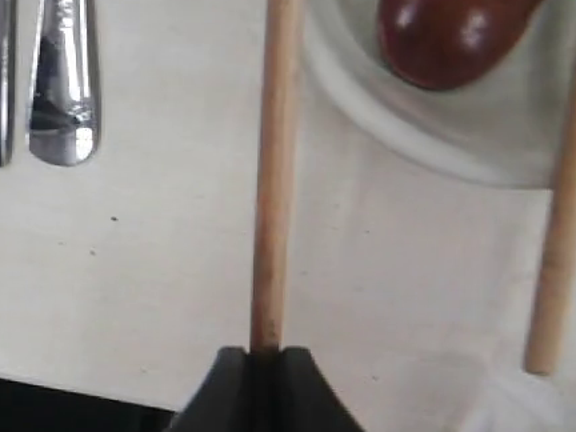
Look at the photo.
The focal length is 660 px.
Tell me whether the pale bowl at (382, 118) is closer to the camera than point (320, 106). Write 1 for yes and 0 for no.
1

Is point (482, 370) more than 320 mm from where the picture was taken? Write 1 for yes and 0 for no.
0

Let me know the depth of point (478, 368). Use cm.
Its depth is about 21.7 cm.

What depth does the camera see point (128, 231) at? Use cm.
It's about 19.8 cm away.

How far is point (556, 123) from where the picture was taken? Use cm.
I'd say 17.6 cm.

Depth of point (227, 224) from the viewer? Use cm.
That's 20.0 cm.

